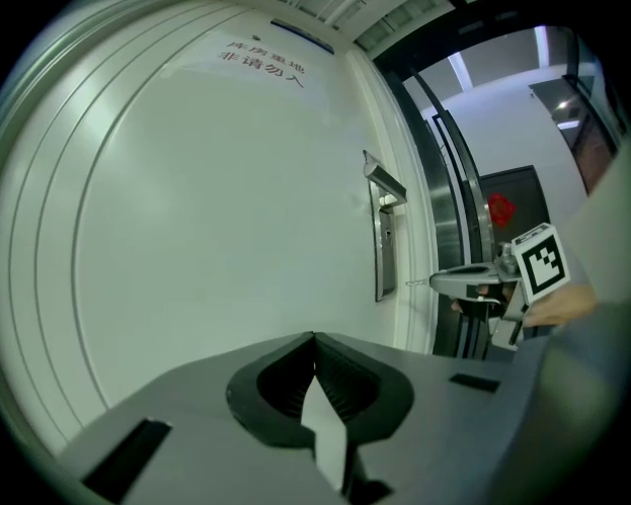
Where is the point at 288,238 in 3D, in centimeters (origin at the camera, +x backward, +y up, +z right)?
(-18.8, 1.8, -3.4)

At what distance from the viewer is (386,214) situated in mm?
306

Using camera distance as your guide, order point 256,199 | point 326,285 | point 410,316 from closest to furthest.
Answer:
point 256,199, point 326,285, point 410,316

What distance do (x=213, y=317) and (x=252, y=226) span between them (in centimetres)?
10.7

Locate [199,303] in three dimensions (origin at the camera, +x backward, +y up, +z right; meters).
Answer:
(-0.126, -0.050, -0.115)

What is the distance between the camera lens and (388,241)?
0.303 metres

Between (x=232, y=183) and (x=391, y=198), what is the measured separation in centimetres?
27.8

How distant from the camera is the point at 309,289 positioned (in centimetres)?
19.8

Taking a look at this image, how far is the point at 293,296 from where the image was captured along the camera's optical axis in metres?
0.185

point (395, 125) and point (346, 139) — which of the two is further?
point (395, 125)

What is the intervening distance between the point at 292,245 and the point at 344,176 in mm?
171

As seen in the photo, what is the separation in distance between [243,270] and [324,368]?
12.2 centimetres

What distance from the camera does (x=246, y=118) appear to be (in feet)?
0.542

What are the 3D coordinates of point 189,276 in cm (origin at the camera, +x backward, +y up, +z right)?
(-12.4, -2.4, -12.3)

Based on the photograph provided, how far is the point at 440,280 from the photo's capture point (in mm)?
189

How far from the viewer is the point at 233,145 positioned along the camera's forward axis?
155 mm

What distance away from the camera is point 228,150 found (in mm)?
152

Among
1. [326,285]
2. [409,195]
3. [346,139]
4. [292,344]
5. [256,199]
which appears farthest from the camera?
[409,195]

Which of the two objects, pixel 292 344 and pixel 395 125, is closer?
pixel 292 344

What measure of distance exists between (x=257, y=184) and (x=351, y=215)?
16.2 cm

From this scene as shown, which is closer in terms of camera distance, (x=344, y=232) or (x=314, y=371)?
(x=314, y=371)

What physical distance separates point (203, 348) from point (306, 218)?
0.199 m

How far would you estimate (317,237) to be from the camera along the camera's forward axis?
214 mm
